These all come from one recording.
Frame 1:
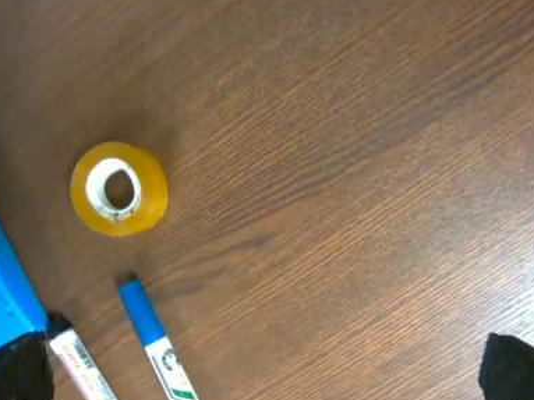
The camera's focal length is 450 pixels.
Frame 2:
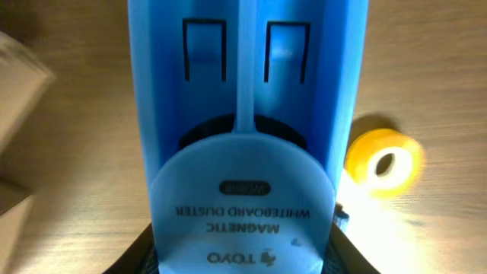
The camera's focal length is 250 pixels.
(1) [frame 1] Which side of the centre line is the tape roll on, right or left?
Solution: Left.
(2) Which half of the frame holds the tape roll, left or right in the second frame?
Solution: Right.
